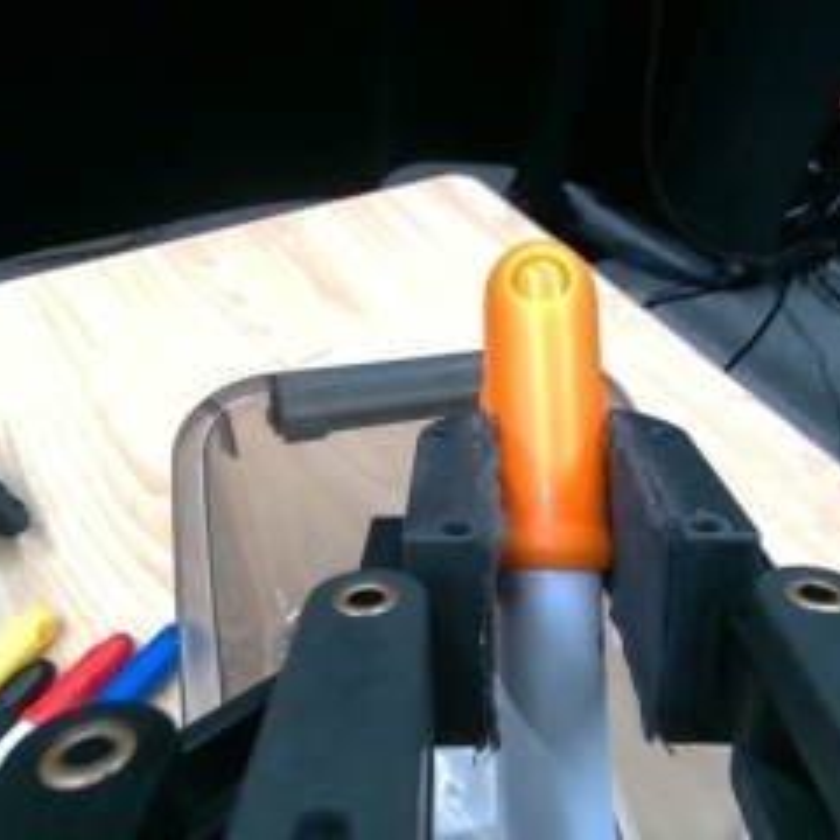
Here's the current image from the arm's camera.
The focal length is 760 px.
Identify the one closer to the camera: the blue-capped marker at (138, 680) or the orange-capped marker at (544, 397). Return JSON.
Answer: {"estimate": "orange-capped marker"}
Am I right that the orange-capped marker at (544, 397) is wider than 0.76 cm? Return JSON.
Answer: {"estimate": true}
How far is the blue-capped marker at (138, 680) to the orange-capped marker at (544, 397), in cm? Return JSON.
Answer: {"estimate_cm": 27}
